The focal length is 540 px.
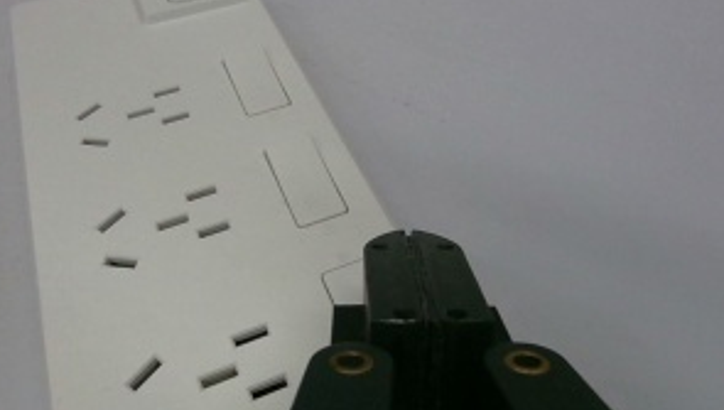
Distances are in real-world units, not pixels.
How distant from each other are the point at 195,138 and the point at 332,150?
3.9cm

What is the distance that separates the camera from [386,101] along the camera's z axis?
198 millimetres

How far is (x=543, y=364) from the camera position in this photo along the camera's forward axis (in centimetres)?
6.9

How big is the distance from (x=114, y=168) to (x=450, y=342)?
0.11 meters

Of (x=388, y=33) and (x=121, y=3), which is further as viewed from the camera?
(x=388, y=33)

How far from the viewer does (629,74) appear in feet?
0.68

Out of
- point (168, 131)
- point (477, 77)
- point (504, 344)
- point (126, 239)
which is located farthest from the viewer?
point (477, 77)

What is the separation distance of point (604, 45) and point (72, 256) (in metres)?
0.21

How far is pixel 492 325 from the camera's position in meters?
0.08

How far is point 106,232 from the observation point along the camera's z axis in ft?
0.44

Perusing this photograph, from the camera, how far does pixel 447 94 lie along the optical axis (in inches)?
7.91

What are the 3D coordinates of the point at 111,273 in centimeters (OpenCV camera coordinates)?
(-5.9, 1.6, 12.5)

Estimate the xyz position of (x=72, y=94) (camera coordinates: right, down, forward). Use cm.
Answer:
(-8.9, -3.4, 16.5)

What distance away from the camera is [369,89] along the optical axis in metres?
0.20

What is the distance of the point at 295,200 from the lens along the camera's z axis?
0.14m

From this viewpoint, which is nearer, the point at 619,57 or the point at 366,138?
the point at 366,138

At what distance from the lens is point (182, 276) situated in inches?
4.91

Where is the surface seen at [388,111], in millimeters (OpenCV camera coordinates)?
(10, -33, 195)

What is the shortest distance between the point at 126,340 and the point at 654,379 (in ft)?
0.42

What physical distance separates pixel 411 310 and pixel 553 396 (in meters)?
0.02

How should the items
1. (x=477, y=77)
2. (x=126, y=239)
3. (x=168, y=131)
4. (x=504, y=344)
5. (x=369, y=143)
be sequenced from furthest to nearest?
(x=477, y=77)
(x=369, y=143)
(x=168, y=131)
(x=126, y=239)
(x=504, y=344)

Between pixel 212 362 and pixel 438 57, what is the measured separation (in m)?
0.15

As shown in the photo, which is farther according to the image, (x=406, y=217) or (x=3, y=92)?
(x=3, y=92)
